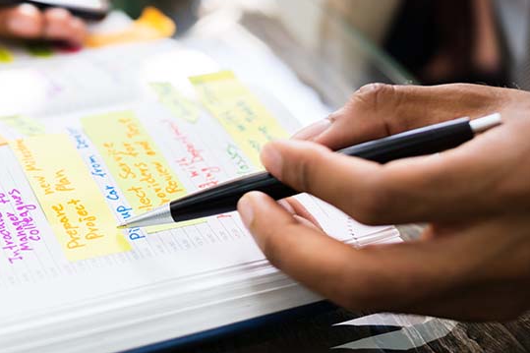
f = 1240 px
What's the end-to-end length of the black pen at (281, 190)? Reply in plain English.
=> Tip to tip, the black pen at (281, 190) measures about 14.0cm.
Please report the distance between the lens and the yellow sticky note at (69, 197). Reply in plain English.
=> The yellow sticky note at (69, 197) is at a depth of 47.0cm.
